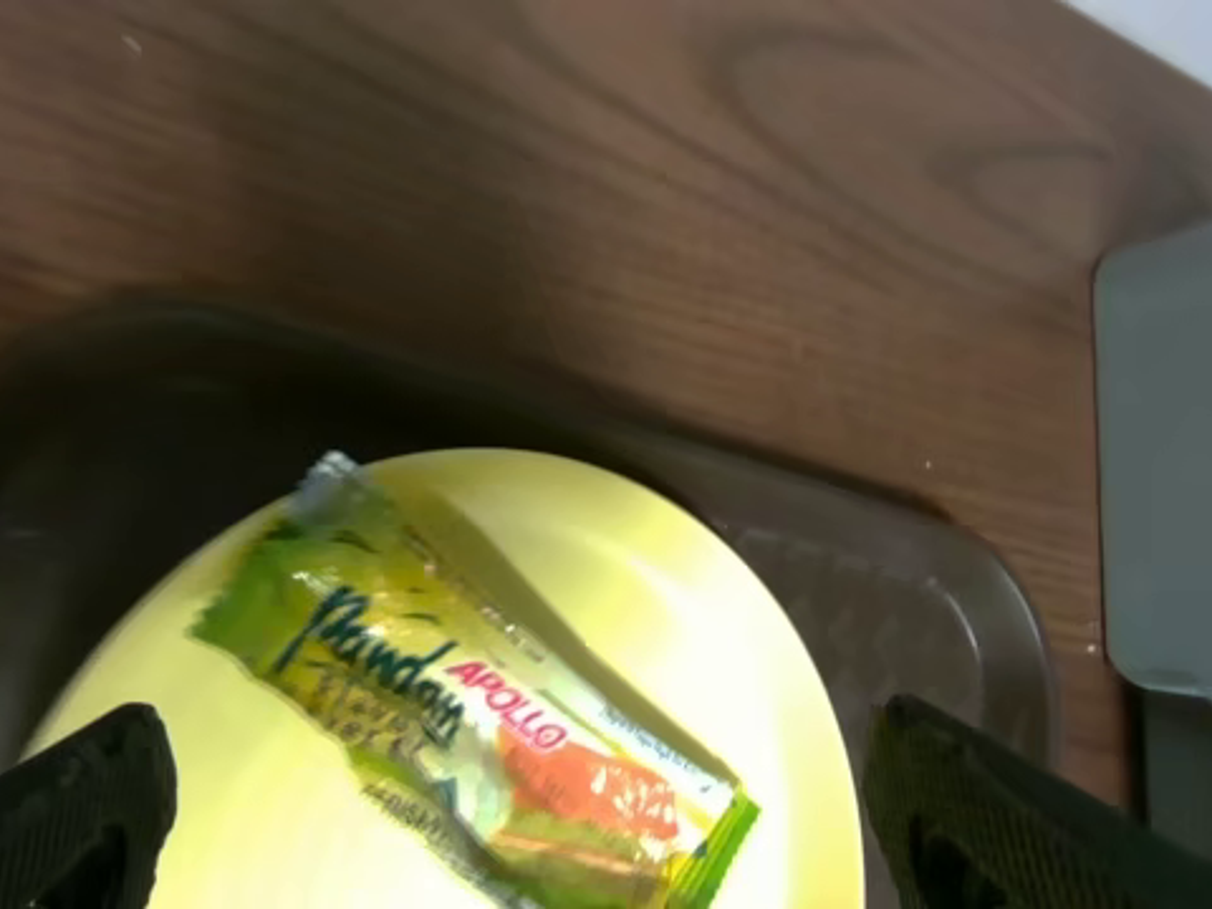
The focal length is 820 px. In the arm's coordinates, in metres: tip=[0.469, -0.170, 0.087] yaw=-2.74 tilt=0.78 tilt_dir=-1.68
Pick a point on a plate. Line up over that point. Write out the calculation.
Plate: at (652, 592)
Going straight down, the gripper lands at: (345, 698)
Offset right in the picture ≈ 0.073 m
Offset up in the picture ≈ 0.022 m
Picture right, in the arm's axes = (cos(yaw), sin(yaw)) = (cos(-2.74), sin(-2.74)) = (-0.920, -0.391)
Picture up, in the arm's axes = (-sin(yaw), cos(yaw)) = (0.391, -0.920)
Move = offset right * picture right + offset up * picture up = 0.073 * (-0.920, -0.391) + 0.022 * (0.391, -0.920) = (-0.059, -0.049) m
Target = tip + move = (0.469, -0.170) + (-0.059, -0.049) = (0.410, -0.219) m
Distance to move = sqrt((-0.059)^2 + (-0.049)^2) = 0.077 m
Lined up before moving (within 0.02 m)? 0.077 >= 0.02, so no
